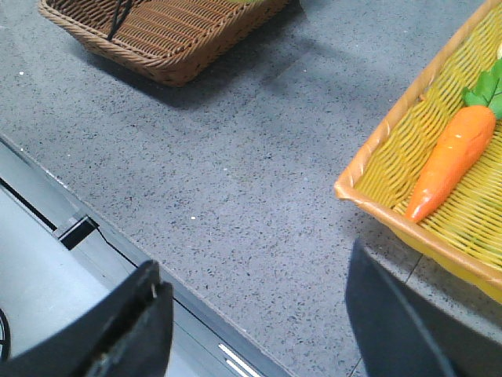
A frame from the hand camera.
Q1. Robot, how far are your fingertips from the toy carrot located at (466, 137)? (in mm)
A1. About 298 mm.

